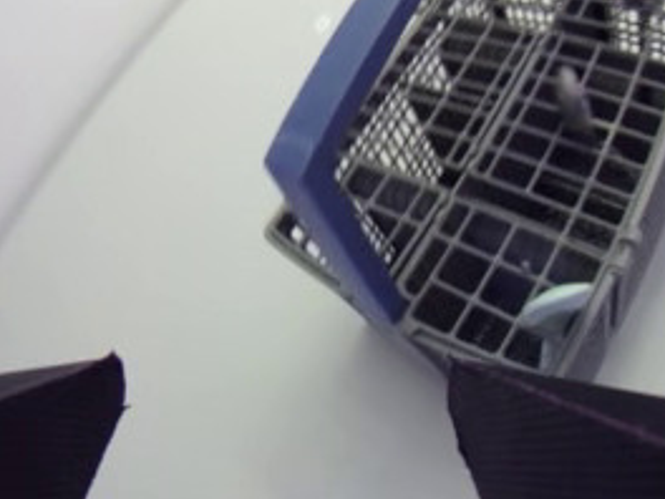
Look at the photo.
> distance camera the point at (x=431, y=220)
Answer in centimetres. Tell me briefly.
22.6 cm or so.
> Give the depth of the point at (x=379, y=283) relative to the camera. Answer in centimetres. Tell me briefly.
About 19.4 cm from the camera.
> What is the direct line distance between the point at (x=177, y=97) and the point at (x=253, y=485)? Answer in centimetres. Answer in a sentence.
I'd say 40.2 cm.
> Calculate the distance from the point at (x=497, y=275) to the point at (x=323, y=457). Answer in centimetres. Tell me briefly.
Best guess: 17.7 cm.
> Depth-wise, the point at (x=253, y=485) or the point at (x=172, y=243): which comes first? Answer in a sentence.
The point at (x=253, y=485) is the nearer one.
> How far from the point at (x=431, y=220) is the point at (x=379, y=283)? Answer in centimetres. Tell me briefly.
Around 4.6 cm.
